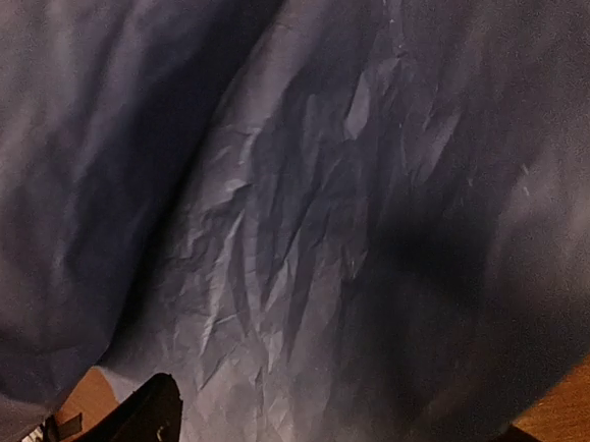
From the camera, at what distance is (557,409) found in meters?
0.123

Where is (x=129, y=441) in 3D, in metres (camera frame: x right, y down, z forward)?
(-0.037, 0.050, 0.061)

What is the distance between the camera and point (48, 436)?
42.2cm

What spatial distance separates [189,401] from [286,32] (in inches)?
11.43

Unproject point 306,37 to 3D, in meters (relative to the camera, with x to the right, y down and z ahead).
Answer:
(0.008, -0.122, 0.208)

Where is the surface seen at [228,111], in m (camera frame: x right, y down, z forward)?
(-0.045, -0.073, 0.222)

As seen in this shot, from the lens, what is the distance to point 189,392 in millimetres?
249

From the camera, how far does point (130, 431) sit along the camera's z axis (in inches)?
2.47

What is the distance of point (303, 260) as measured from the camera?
21.9 centimetres

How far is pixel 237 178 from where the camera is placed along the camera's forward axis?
22.7cm

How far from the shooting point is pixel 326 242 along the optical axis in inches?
8.41

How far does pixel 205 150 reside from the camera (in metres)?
0.229

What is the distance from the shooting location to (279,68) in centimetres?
21.3

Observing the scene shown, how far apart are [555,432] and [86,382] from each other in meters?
0.509
